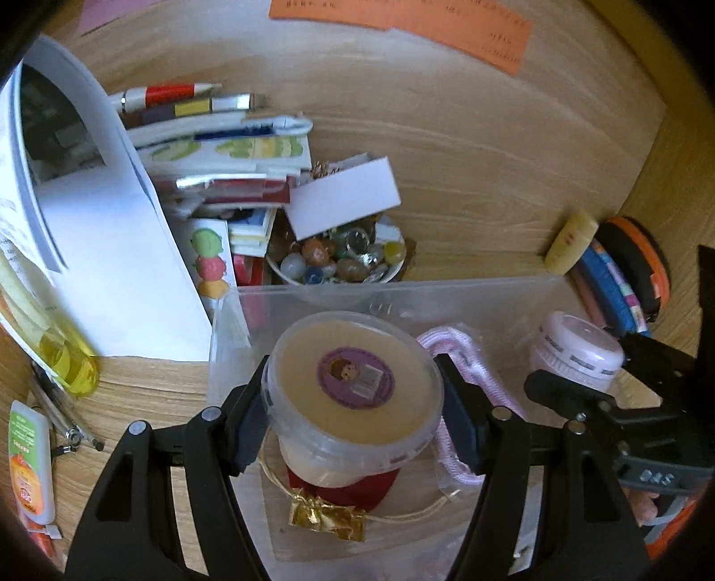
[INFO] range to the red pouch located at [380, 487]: 0.13 m
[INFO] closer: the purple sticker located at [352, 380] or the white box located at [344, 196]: The purple sticker
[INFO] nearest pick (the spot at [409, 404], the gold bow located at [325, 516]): The spot at [409, 404]
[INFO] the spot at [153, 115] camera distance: 0.11 m
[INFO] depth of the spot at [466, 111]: 0.19 m
